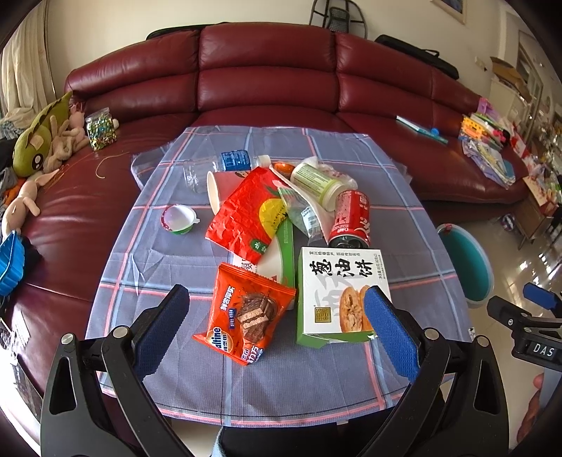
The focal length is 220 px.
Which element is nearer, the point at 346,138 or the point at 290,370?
the point at 290,370

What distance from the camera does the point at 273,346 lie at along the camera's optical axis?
0.709 feet

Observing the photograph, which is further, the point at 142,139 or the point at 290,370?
the point at 142,139

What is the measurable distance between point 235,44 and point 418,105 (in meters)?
1.116

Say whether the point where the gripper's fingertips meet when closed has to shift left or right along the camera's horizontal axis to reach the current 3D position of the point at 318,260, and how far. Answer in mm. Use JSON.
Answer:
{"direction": "right", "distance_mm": 47}

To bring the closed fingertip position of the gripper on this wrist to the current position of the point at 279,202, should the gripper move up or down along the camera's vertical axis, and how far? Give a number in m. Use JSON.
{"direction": "up", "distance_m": 0.070}

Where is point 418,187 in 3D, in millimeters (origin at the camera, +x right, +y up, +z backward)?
(519, 148, -641)

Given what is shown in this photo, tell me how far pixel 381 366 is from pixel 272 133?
1.887ft

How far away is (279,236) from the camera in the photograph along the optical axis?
0.908 ft

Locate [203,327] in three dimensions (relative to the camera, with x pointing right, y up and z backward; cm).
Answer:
(-8.3, -11.6, -22.5)

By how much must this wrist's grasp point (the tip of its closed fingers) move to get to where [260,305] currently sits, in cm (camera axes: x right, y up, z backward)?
(-1.3, -4.0, -7.1)

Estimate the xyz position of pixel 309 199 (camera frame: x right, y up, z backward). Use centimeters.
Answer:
(4.5, 3.7, -27.0)

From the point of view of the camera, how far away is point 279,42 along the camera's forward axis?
769 millimetres

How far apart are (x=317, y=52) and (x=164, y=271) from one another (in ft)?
3.846

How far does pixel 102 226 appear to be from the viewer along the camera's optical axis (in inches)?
13.38

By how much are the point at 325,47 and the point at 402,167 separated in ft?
2.565

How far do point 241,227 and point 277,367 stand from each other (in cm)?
16.8

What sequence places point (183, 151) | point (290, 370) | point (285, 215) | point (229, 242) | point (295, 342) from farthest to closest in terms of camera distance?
point (183, 151) → point (285, 215) → point (229, 242) → point (295, 342) → point (290, 370)

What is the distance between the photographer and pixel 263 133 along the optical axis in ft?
1.816

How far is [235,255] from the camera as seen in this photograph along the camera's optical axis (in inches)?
10.03

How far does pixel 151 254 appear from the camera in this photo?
283 millimetres

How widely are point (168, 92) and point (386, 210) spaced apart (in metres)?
1.055

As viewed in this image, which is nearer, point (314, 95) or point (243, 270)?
point (243, 270)

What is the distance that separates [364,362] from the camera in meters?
0.200

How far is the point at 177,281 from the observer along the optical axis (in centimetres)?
26.2

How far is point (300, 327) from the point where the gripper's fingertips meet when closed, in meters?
0.090

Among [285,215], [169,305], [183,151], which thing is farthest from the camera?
[183,151]
